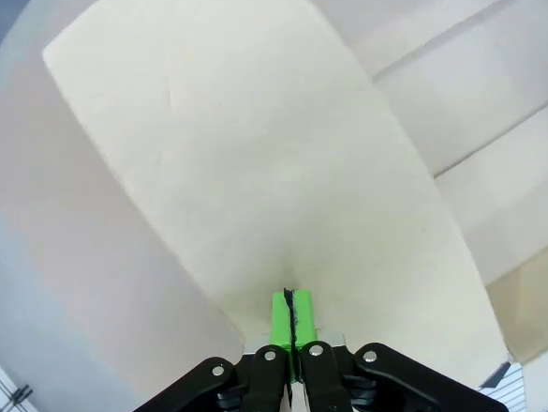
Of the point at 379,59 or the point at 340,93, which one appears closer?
the point at 340,93

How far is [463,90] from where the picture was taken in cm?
23.4

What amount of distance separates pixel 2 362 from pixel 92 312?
10.875ft

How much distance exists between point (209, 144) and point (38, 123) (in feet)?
1.00

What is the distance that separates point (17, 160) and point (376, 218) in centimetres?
42.7

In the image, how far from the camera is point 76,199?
0.34 meters

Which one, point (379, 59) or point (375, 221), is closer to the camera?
point (375, 221)

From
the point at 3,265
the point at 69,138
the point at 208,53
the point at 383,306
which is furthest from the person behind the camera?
the point at 3,265

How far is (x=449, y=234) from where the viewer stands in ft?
0.56

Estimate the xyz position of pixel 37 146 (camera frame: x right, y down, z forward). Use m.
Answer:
(-0.282, -0.073, 0.333)

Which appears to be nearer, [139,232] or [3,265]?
[139,232]

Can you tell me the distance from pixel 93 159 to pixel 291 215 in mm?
260

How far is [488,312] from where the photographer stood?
0.600ft

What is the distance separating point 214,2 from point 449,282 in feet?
0.64

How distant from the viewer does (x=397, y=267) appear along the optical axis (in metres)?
0.17

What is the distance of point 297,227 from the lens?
0.535 feet

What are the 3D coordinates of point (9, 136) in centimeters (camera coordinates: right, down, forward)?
(-34.0, -9.3, 33.8)

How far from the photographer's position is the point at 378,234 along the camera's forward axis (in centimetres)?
16.8

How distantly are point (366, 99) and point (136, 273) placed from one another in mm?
309

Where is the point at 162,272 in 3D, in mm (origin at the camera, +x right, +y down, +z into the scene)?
(-119, 71, 346)

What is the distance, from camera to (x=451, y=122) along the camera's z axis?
24.5 centimetres

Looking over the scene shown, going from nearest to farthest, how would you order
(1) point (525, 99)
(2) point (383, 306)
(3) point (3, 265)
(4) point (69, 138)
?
1. (2) point (383, 306)
2. (1) point (525, 99)
3. (4) point (69, 138)
4. (3) point (3, 265)

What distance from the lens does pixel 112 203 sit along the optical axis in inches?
13.07
